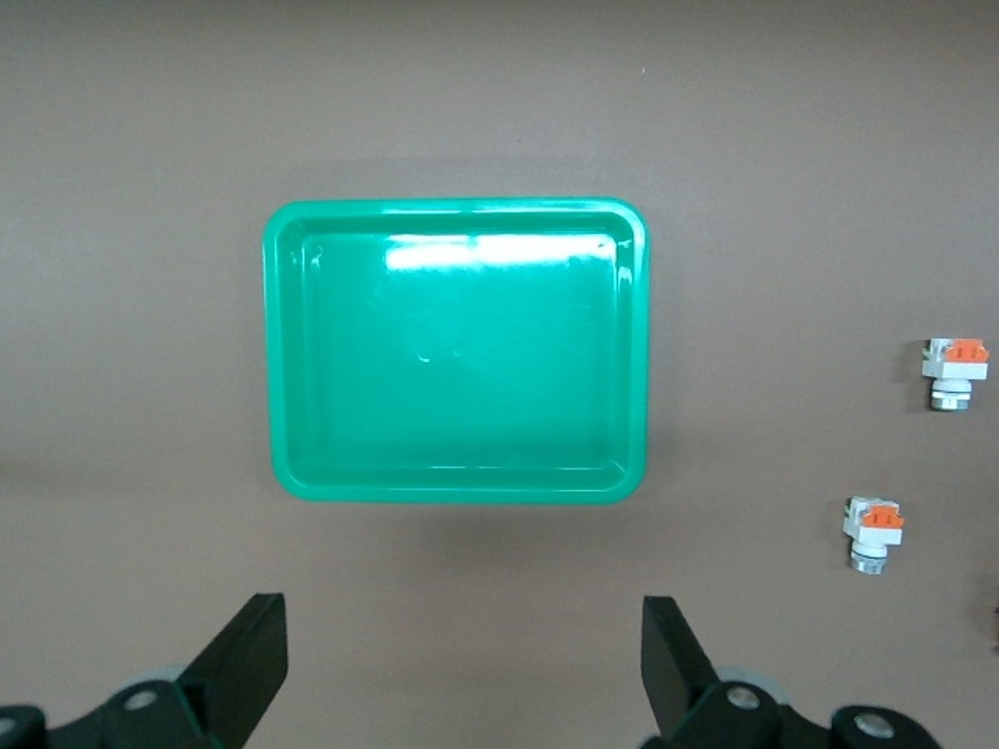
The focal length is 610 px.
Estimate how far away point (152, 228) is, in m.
0.551
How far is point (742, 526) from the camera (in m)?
0.557
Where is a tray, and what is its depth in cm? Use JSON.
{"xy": [459, 342], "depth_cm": 55.0}
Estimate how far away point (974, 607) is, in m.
0.556
